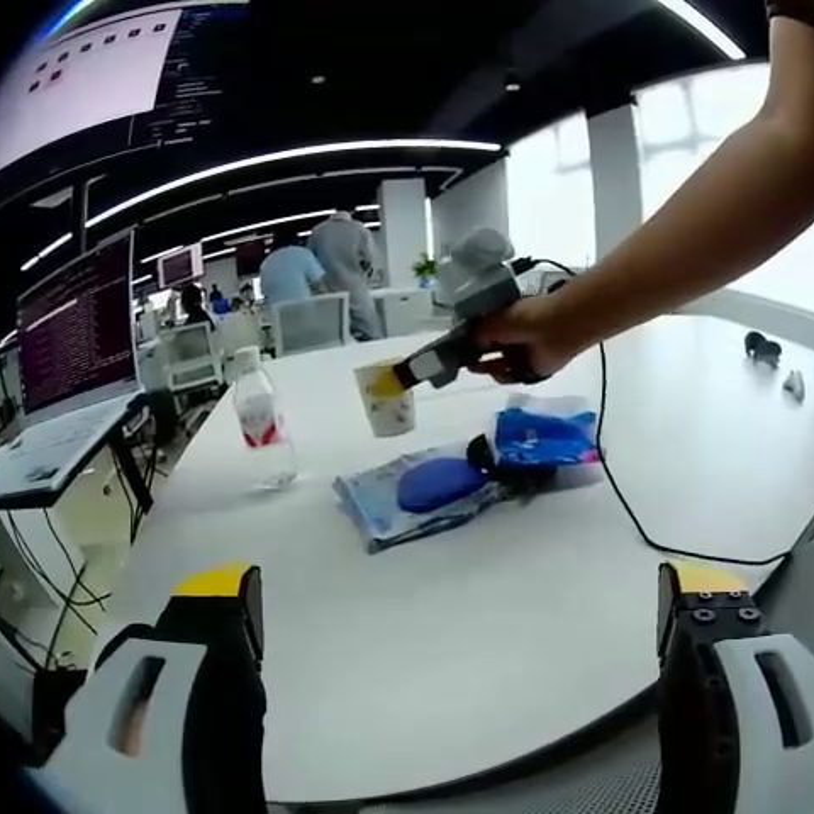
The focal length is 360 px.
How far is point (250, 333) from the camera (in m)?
3.833
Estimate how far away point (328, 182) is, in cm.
464.0
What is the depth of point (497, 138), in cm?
362.8
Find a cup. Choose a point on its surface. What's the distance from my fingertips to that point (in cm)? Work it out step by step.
Where the fingertips would meet: at (442, 558), depth ≈ 12.4 cm
Cup: at (389, 414), depth ≈ 38.5 cm
Forward = object depth − fingertip depth = 38.5 − 12.4 = 26.1 cm
Right of the fingertips ≈ -6.2 cm
Down from the fingertips ≈ -5.6 cm
Straight-line distance = √(forward² + right² + down²) = √(26.1² + (-6.2)² + (-5.6)²) = 27.4 cm
